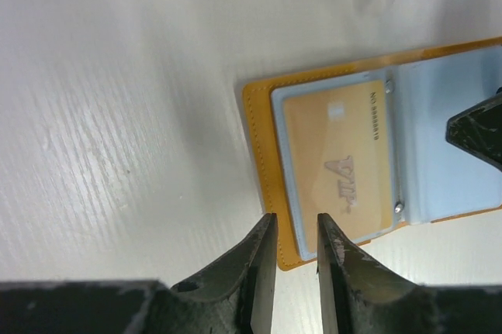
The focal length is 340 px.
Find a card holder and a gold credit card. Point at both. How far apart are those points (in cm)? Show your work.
Card holder: at (358, 161), depth ≈ 17.8 cm
Gold credit card: at (335, 118), depth ≈ 16.7 cm
Gap across the image ≈ 2.5 cm
Depth gap = 17.8 - 16.7 = 1.1 cm
Straight-line distance = √(gap across the image² + depth gap²) = √(2.5² + 1.1²) = 2.7 cm
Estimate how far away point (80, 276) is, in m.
0.156
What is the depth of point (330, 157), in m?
0.172
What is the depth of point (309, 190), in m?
0.174
